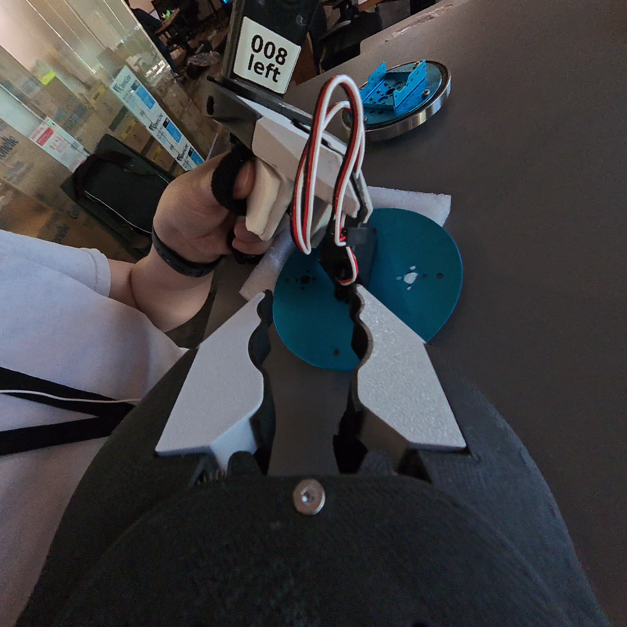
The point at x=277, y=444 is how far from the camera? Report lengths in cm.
15.5 cm
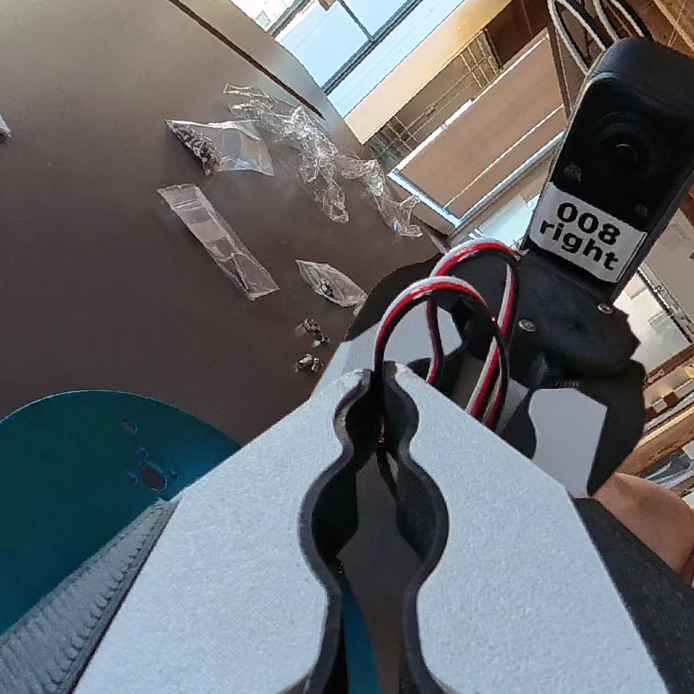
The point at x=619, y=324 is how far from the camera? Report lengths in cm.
25.4 cm
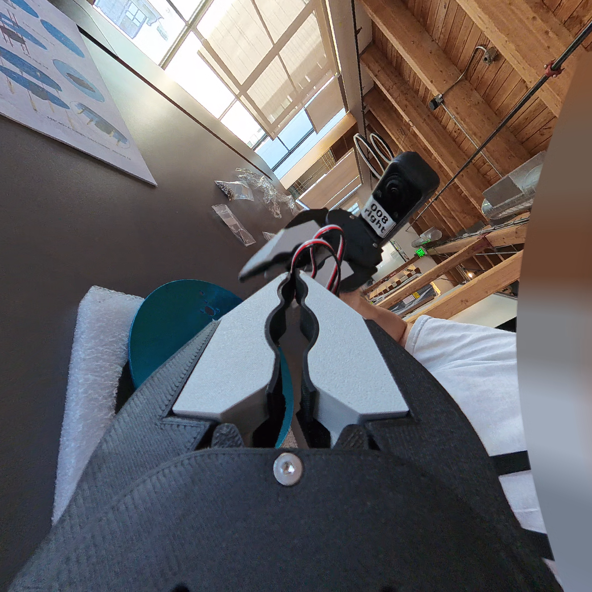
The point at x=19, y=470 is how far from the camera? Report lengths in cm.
7.7 cm
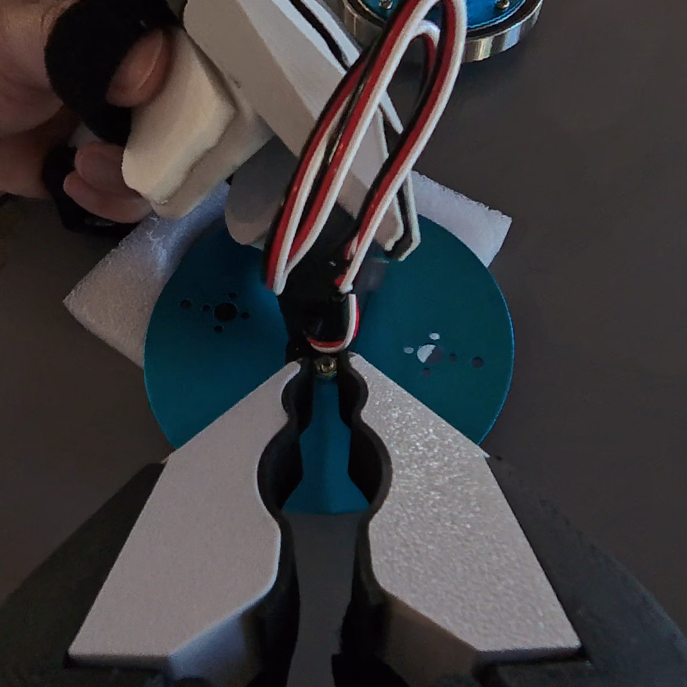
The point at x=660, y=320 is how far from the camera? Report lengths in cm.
18.8 cm
